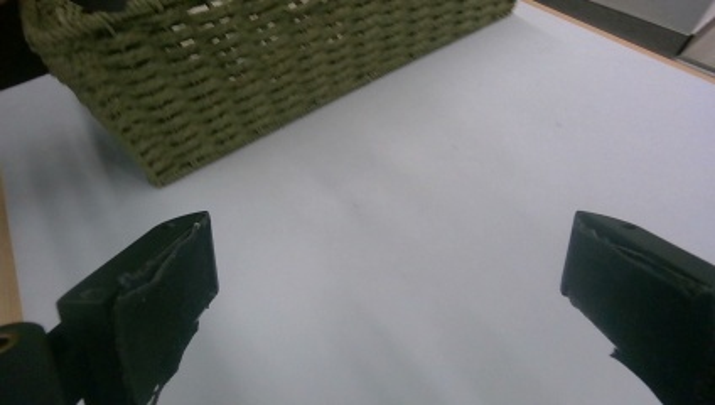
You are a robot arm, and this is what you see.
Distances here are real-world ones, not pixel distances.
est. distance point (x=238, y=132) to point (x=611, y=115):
11.3 in
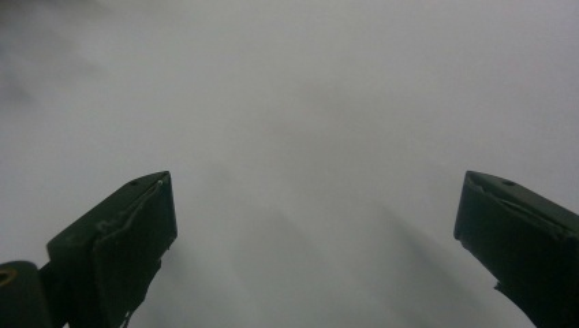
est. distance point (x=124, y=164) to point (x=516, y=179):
7.0 in
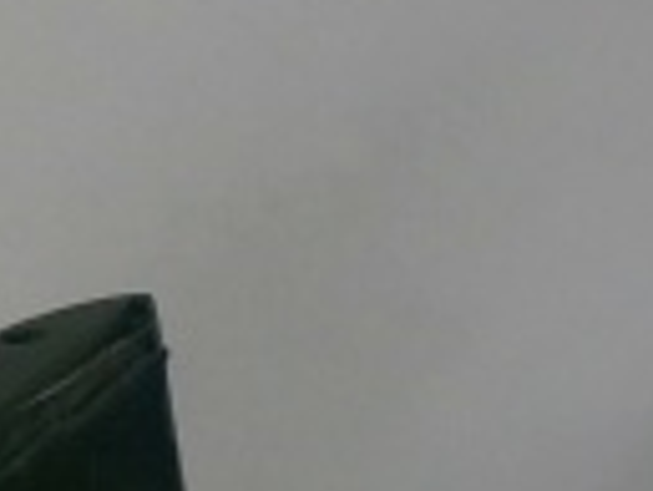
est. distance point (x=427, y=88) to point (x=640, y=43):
1.7 in
